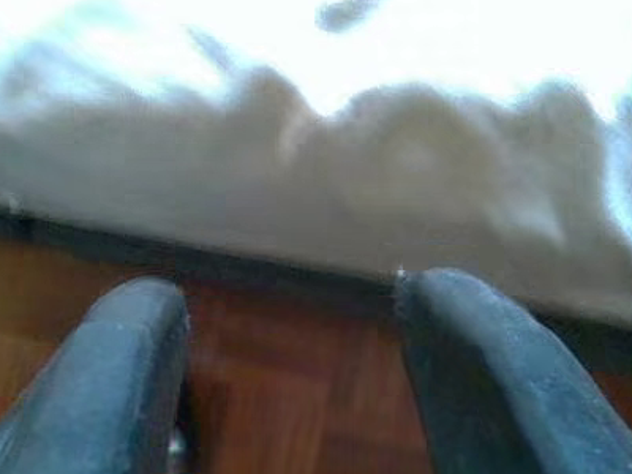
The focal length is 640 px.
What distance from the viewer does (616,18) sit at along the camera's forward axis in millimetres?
220

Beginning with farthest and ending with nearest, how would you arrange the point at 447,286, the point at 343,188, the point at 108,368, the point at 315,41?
the point at 343,188, the point at 315,41, the point at 447,286, the point at 108,368

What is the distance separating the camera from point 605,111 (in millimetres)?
232

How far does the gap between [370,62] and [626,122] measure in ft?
0.314

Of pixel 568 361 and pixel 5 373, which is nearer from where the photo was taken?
pixel 568 361

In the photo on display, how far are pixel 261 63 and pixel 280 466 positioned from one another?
22.02 inches

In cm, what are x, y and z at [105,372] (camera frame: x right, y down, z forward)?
(-2.2, 1.4, 6.3)

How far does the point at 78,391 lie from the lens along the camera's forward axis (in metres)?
0.061

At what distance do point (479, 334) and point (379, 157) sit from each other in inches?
7.22

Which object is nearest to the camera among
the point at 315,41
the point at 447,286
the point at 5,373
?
the point at 447,286

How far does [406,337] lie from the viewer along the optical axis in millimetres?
101

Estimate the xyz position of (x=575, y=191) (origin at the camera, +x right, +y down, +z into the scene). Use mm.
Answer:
(103, -18, 258)

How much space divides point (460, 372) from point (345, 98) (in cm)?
16.8

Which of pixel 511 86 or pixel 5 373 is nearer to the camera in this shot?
pixel 511 86

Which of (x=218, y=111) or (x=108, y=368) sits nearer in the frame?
(x=108, y=368)

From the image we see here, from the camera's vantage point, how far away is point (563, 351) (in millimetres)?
74

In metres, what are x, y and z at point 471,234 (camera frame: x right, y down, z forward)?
(0.070, -0.001, 0.289)

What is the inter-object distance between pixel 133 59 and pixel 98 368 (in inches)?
7.19

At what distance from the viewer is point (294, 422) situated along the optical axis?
2.246 ft

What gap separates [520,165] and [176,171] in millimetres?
144

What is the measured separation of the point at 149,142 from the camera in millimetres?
261

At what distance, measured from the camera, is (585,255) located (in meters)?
0.295

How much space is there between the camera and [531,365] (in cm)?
6.9
